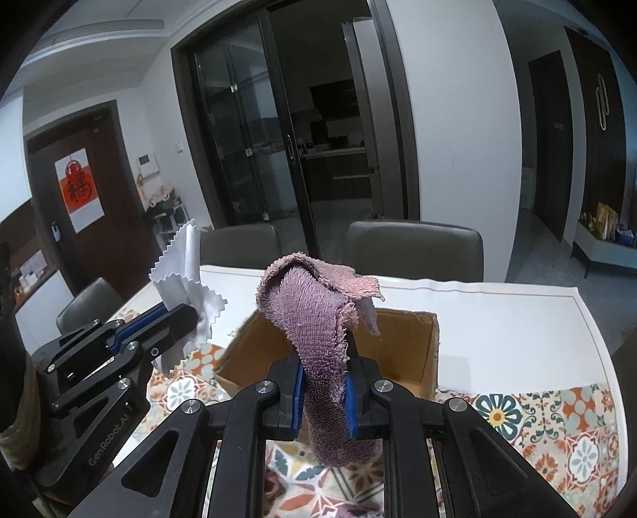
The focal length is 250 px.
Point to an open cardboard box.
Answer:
[410,339]

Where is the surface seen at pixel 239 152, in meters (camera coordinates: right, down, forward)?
(-0.590, -0.867, 1.530)

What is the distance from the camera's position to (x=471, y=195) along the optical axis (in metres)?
1.061

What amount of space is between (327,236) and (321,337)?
96.09 inches

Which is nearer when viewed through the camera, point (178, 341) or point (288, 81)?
point (178, 341)

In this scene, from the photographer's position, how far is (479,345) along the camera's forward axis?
1.181 feet

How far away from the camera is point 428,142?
100.5 centimetres

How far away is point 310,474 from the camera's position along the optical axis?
0.806 feet

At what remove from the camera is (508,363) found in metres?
0.310

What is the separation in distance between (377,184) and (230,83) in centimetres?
124.4

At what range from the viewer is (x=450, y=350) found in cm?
37.1

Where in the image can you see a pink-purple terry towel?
[315,315]

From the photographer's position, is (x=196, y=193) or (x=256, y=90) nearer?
(x=256, y=90)

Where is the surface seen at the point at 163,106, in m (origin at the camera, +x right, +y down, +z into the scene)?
(-1.278, -1.353, 1.319)

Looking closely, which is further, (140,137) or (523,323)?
(140,137)

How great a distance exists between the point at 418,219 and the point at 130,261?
7.339 feet

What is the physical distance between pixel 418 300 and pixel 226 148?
1.699 metres

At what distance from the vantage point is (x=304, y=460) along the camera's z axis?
0.265m

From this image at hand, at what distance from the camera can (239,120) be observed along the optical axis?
1.375 metres

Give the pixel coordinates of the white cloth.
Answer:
(183, 271)
